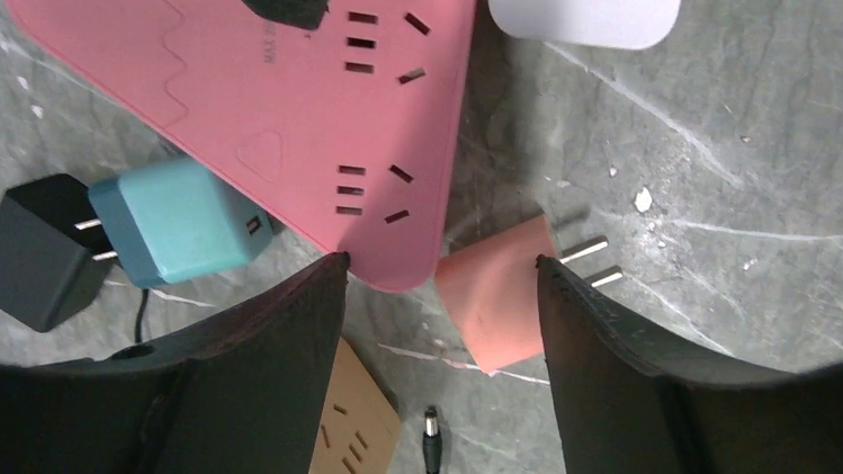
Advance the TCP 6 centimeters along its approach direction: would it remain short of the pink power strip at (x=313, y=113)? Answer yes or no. No
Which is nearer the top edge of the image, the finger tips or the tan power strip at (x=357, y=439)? The finger tips
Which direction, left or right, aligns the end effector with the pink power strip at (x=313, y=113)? Left
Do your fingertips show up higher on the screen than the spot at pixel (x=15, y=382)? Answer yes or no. Yes
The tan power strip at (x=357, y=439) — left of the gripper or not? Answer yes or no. Yes
